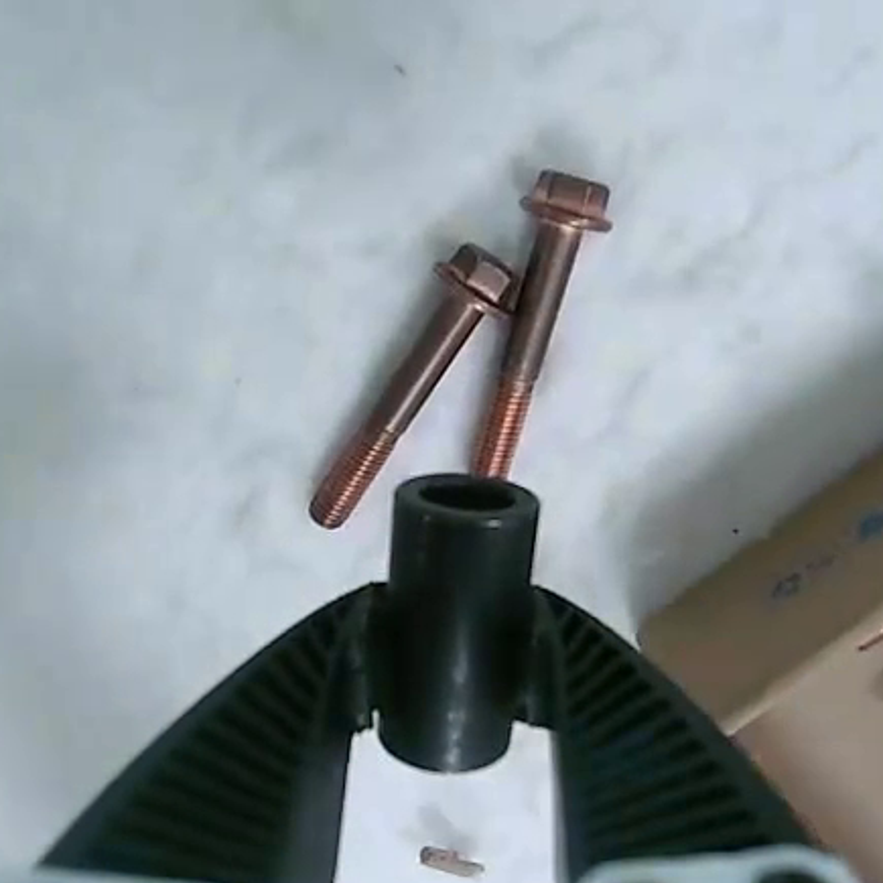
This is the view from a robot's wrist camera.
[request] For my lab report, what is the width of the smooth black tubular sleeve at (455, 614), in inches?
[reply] Approximately 0.8 inches.
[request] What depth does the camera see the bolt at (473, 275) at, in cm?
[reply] Approximately 19.1 centimetres.
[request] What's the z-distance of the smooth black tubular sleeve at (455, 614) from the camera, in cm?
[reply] 11.7 centimetres from the camera.
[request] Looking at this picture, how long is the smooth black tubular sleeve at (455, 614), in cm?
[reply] Somewhere around 4.0 centimetres.
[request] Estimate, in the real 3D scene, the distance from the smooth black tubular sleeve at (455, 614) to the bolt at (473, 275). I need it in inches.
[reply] The distance is about 3.8 inches.
